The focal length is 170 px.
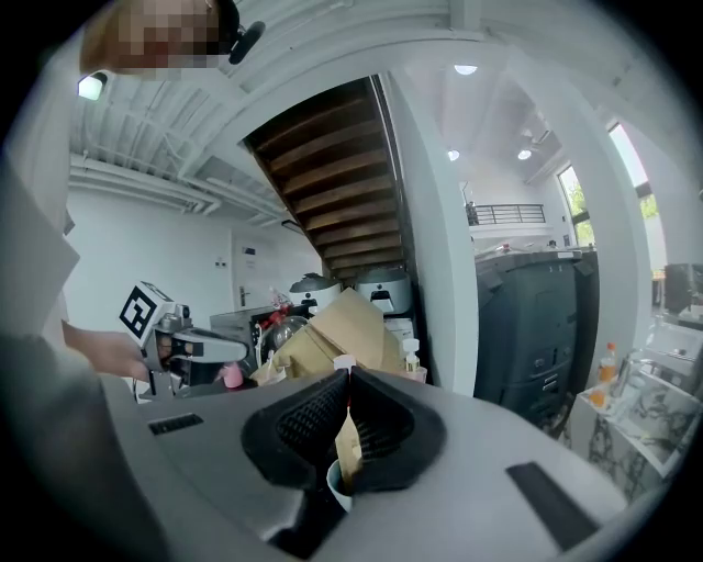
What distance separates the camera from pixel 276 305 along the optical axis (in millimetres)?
1153

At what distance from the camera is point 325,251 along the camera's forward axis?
8.087ft

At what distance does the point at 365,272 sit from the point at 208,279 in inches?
83.25

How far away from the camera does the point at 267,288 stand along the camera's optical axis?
284.6cm

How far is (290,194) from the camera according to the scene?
164.9cm

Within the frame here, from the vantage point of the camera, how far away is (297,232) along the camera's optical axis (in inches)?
128.65

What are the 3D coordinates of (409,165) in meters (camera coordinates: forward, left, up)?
(1.189, -0.482, 1.016)

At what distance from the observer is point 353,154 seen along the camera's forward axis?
1337mm

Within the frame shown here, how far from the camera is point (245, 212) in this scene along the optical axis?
7.936ft

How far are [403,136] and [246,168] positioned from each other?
5.353 ft

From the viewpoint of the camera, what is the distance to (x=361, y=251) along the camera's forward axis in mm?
2378

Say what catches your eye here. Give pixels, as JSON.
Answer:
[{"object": "cream handle", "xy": [347, 445]}]

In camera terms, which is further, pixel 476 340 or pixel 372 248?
pixel 372 248

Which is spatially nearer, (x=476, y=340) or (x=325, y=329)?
(x=325, y=329)

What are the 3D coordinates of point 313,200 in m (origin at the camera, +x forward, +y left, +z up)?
(1.739, 0.443, 0.959)

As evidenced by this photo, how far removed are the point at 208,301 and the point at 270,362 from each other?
6.708 ft

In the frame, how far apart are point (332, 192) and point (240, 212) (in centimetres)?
179.4

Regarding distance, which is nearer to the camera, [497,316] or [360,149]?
[497,316]
